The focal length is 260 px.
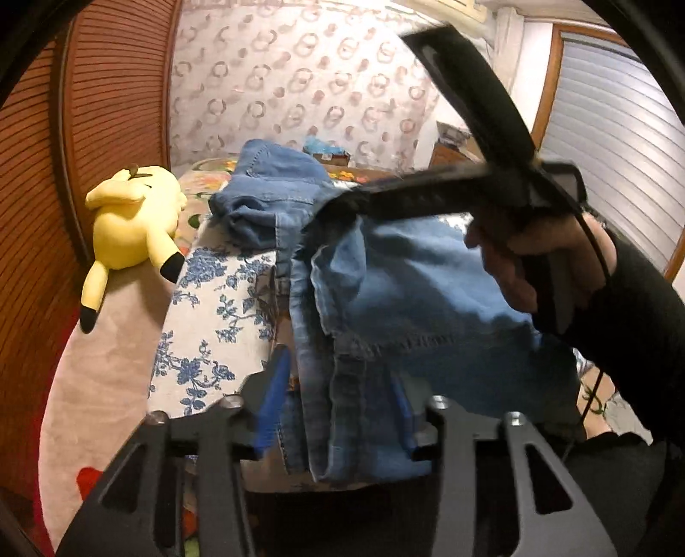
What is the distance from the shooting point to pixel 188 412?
144 millimetres

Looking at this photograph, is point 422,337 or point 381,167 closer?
point 422,337

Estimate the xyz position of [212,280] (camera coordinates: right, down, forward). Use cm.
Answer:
(-12.1, -0.8, 24.0)

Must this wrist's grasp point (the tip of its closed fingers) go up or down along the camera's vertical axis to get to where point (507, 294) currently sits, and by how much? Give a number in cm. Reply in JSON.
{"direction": "up", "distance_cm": 3.1}

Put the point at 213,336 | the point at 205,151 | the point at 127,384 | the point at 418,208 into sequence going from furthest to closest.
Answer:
the point at 205,151 > the point at 127,384 > the point at 213,336 > the point at 418,208

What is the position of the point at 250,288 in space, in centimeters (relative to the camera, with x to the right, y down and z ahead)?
(-8.1, 0.0, 24.1)

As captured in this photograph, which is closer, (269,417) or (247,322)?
(269,417)

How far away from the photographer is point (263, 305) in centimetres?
23.0

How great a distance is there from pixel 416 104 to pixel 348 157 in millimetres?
807

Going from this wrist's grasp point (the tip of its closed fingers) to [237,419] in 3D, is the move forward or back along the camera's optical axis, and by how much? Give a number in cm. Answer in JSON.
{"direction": "back", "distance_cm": 5.8}

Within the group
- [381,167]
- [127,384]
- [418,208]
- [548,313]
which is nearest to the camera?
[418,208]

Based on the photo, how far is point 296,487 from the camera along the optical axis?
0.129 m

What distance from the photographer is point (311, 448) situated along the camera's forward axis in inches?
4.74

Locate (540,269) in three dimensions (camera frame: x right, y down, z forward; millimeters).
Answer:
(123, -12, 124)

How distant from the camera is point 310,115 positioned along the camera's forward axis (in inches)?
68.94

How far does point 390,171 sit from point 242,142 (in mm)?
1294

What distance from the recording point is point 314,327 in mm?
159

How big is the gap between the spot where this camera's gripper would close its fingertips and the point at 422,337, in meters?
0.065

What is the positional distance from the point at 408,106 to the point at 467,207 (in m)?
2.317

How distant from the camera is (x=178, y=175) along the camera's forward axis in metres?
1.796

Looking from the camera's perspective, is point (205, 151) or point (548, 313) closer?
point (548, 313)

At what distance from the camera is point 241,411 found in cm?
7.3

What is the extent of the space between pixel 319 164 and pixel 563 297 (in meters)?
0.415

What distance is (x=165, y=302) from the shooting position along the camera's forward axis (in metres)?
0.462

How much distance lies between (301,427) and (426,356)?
87 mm

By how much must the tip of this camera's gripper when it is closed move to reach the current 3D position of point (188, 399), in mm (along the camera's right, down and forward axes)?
(-102, 42, 21)
